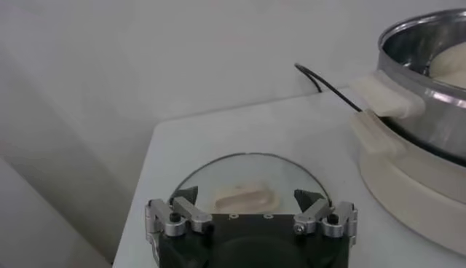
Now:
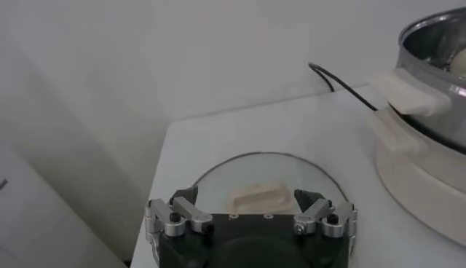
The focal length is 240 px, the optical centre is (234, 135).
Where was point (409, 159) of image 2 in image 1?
[388, 160]
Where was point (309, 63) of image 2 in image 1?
[296, 64]
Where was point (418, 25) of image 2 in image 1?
[397, 28]
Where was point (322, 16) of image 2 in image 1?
[307, 17]
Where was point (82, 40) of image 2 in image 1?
[64, 38]
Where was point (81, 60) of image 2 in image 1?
[63, 59]
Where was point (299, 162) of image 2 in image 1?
[284, 162]
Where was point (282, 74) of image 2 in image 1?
[269, 75]
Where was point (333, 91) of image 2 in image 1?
[320, 92]
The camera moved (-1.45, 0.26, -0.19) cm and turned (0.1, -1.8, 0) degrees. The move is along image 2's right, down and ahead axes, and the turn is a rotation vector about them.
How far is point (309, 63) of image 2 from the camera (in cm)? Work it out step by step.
Match in image 1: (296, 64)
Lens distortion: small
Without the rotation = (296, 64) rotated by (-0.1, 1.8, 0) degrees = (304, 64)
Disparity in x = 304 − 309 = -5 px, too small to triangulate
Estimated depth ≈ 56.1 cm
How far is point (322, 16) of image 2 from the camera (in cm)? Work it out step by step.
Match in image 1: (307, 17)
Lens distortion: small
Without the rotation = (307, 17) rotated by (-0.1, 1.8, 0) degrees = (315, 16)
Disparity in x = 315 − 322 = -7 px, too small to triangulate
Estimated depth ≈ 51.4 cm
